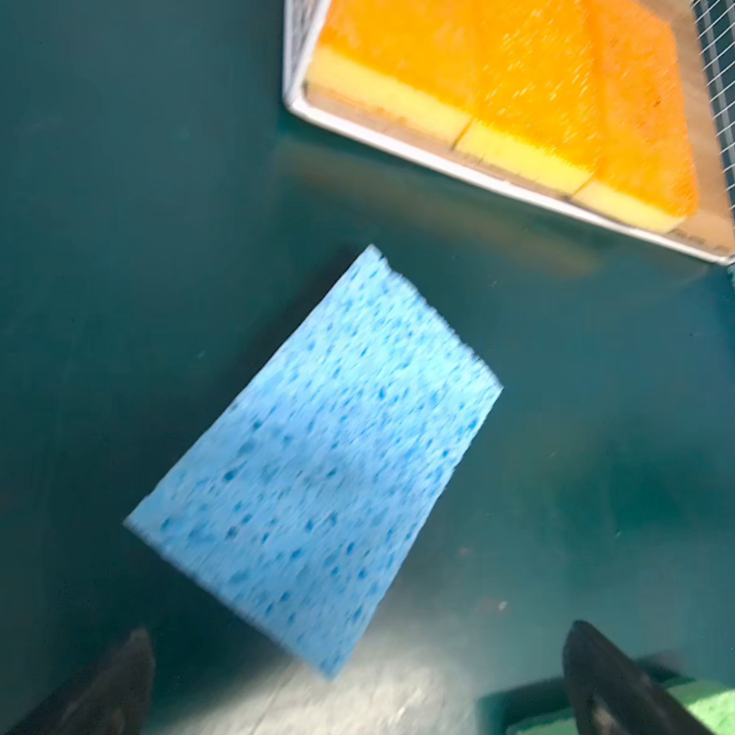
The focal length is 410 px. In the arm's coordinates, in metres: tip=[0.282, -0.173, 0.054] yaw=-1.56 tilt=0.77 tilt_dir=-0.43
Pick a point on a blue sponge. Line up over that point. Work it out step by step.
Blue sponge: pixel (316, 458)
Going straight down, the gripper lands at: (309, 615)
Offset right in the picture ≈ 0.000 m
Offset up in the picture ≈ 0.043 m
Picture right, in the arm's axes = (cos(yaw), sin(yaw)) = (cos(-1.56), sin(-1.56)) = (0.011, -1.000)
Picture up, in the arm's axes = (-sin(yaw), cos(yaw)) = (1.000, 0.011)
Move = offset right · picture right + offset up · picture up = 0.000 · (0.011, -1.000) + 0.043 · (1.000, 0.011) = (0.043, 0.000) m
Goal = tip + move = (0.282, -0.173) + (0.043, 0.000) = (0.325, -0.173) m
Length of the move = √(0.043² + 0.000²) = 0.043 m
Lined up before the move (within 0.02 m)? 0.043 ≥ 0.02, so no
